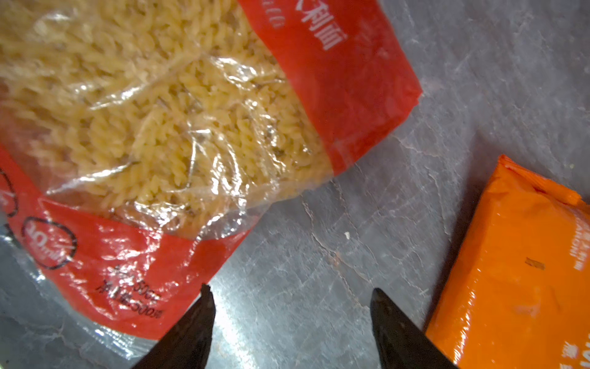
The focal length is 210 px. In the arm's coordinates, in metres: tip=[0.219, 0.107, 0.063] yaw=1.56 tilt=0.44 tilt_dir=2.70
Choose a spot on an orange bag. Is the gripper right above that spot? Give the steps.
Orange bag: pixel (511, 317)
Where the gripper would land: (275, 253)
Offset right in the image ≈ 0.163 m
Offset up in the image ≈ -0.042 m
Image right, in the arm's axes = (cos(yaw), sin(yaw)) = (cos(1.56), sin(1.56)) = (0.011, 1.000)
Image up, in the arm's axes = (-sin(yaw), cos(yaw)) = (-1.000, 0.011)
Move = offset right * image right + offset up * image up = 0.163 * (0.011, 1.000) + (-0.042) * (-1.000, 0.011) = (0.044, 0.163) m
Goal = tip + move = (0.219, 0.107) + (0.044, 0.163) = (0.263, 0.270) m
Distance to move = sqrt(0.044^2 + 0.163^2) = 0.169 m
Lined up (within 0.02 m)? 0.169 >= 0.02, so no
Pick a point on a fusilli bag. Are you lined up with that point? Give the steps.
Fusilli bag: pixel (181, 112)
Where the gripper would land: (275, 253)
Offset right in the image ≈ -0.047 m
Offset up in the image ≈ 0.079 m
Image right, in the arm's axes = (cos(yaw), sin(yaw)) = (cos(1.56), sin(1.56)) = (0.011, 1.000)
Image up, in the arm's axes = (-sin(yaw), cos(yaw)) = (-1.000, 0.011)
Move = offset right * image right + offset up * image up = -0.047 * (0.011, 1.000) + 0.079 * (-1.000, 0.011) = (-0.080, -0.046) m
Goal = tip + move = (0.219, 0.107) + (-0.080, -0.046) = (0.139, 0.061) m
Distance to move = sqrt((-0.080)^2 + (-0.046)^2) = 0.092 m
Lined up (within 0.02 m)? 0.092 >= 0.02, so no
